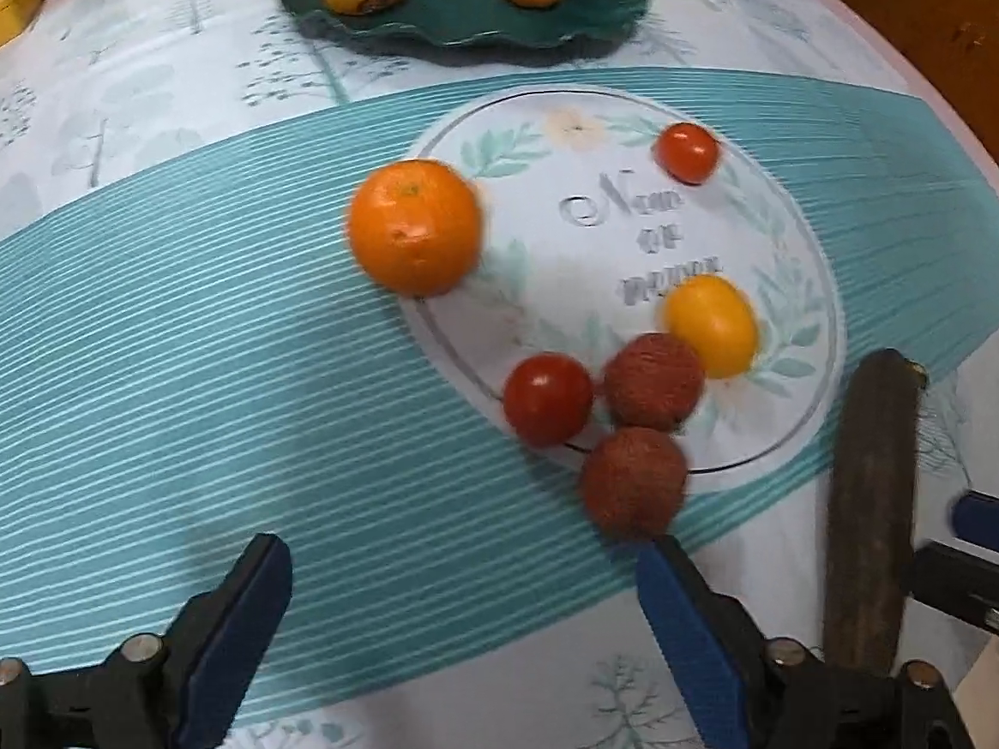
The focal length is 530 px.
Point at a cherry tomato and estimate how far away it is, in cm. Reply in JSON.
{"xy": [547, 398], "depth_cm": 14.3}
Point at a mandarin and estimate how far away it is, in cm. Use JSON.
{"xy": [414, 225], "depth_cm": 14.9}
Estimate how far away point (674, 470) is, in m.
0.134
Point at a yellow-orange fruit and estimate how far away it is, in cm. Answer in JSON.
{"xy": [709, 326], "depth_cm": 15.5}
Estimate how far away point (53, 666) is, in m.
0.121
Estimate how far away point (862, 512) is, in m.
0.139
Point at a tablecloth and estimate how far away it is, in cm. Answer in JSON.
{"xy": [32, 423], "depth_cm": 15.0}
